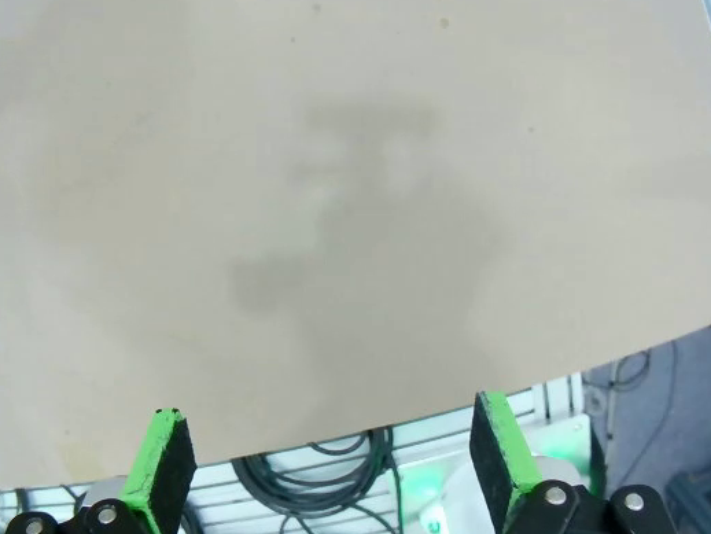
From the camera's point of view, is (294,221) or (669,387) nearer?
(294,221)

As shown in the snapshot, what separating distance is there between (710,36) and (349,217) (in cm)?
32.4

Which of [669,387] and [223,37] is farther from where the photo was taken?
[669,387]

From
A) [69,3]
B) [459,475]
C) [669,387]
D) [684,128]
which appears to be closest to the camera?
[69,3]

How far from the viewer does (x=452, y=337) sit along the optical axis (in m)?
0.342

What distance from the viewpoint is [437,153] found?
31.2cm

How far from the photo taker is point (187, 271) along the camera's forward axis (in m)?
0.327

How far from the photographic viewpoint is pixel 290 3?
0.946ft

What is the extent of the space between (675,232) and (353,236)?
0.808 ft

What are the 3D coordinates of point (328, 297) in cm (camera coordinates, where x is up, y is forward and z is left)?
(-2.0, 33.3, 1.8)

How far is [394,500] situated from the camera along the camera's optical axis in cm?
54.1

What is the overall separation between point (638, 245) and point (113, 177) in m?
0.378

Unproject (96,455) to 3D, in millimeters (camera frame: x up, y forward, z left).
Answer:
(-158, 363, 219)

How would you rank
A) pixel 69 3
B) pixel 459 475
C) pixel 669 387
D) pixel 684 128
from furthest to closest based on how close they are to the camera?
1. pixel 669 387
2. pixel 459 475
3. pixel 684 128
4. pixel 69 3

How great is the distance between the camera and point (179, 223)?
32.0 centimetres

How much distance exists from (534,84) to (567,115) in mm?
31

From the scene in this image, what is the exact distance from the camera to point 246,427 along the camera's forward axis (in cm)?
35.6

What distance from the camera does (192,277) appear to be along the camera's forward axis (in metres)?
0.329

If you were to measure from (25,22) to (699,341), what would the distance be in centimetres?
176.3

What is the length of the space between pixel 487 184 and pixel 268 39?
0.170 meters

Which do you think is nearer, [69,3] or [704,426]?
[69,3]

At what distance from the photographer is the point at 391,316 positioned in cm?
33.7

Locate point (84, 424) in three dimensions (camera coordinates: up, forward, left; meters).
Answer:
(-0.129, 0.356, 0.224)
